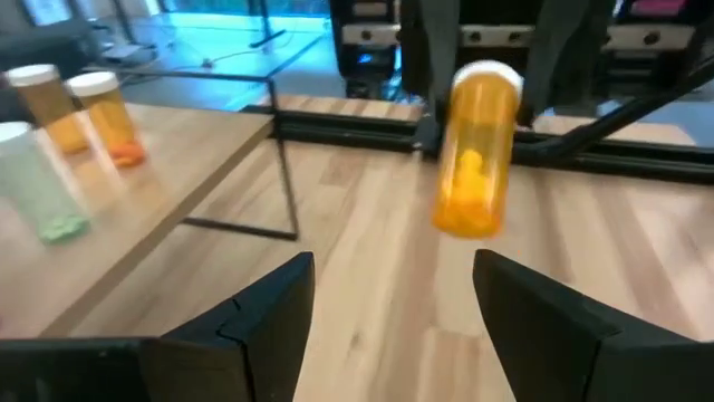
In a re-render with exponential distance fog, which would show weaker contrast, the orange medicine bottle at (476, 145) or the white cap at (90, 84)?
the white cap
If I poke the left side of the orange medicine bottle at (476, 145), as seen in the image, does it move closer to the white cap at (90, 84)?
no
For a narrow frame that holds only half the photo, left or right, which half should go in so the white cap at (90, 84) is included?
left
